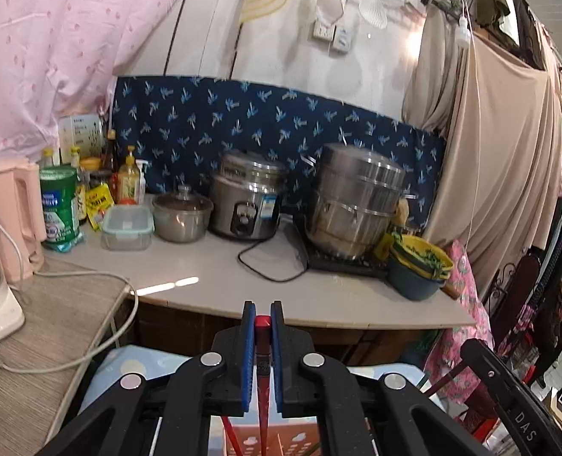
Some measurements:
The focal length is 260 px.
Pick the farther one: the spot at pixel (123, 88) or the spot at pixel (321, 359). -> The spot at pixel (123, 88).
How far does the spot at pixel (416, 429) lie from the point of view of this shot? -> 1.7 inches.
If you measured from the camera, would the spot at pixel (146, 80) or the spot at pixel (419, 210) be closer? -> The spot at pixel (146, 80).
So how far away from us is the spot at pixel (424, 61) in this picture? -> 35.9 inches.
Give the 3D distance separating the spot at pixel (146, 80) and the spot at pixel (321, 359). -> 43.7 inches.
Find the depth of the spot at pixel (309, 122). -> 37.7 inches.
